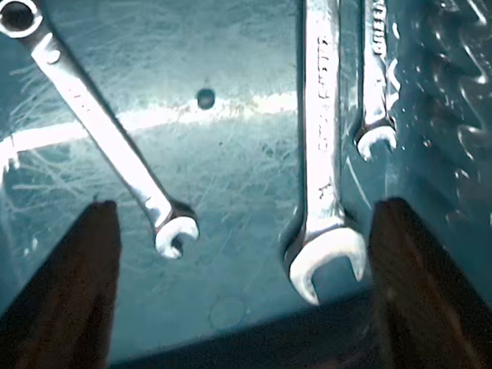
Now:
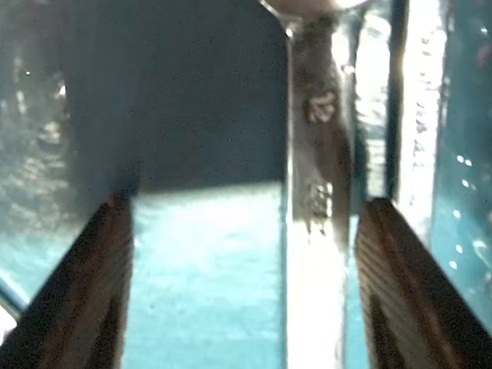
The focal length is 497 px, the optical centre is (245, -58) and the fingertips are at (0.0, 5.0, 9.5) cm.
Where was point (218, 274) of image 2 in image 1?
[262, 115]
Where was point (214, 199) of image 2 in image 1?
[262, 59]
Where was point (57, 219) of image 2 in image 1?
[167, 72]
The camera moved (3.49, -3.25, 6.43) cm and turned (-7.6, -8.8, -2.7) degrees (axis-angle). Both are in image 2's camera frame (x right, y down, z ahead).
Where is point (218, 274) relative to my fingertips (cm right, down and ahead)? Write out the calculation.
In image 1: (262, 115)
Lens distortion: small
With the camera's turn undone = (262, 115) rotated by (7.6, 8.8, 2.7) degrees = (331, 48)
Parallax in y = 48 - 274 = -226 px
Pixels from centre = 48 - (-58) = 106 px
Depth = (focal length * move down - pixels from centre * move ahead) / parallax = (497 * (-3.25) - 106 * 6.43) / (-226) = (-1615.25 - 681.58) / (-226) = -2296.83 / (-226) = 10.2 cm
Right of the camera ≈ -0.5 cm
Down from the camera ≈ 6.4 cm
Offset = (right, down, depth) - fingertips = (-0.5, 6.4, 10.2) - (0.0, 5.0, 9.5) = (-0.5, 1.4, 0.7) cm
Between the fingers? maybe
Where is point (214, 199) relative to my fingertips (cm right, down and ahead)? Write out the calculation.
In image 1: (262, 59)
Lens distortion: small
With the camera's turn undone = (262, 59) rotated by (7.6, 8.8, 2.7) degrees = (334, -5)
Parallax in y = -5 - 199 = -204 px
Pixels from centre = -5 - (-58) = 53 px
Depth = (focal length * move down - pixels from centre * move ahead) / parallax = (497 * (-3.25) - 53 * 6.43) / (-204) = (-1615.25 - 340.79) / (-204) = -1956.04 / (-204) = 9.6 cm
Right of the camera ≈ -0.6 cm
Down from the camera ≈ 4.7 cm
Offset = (right, down, depth) - fingertips = (-0.6, 4.7, 9.6) - (0.0, 5.0, 9.5) = (-0.6, -0.3, 0.1) cm
Between the fingers? yes
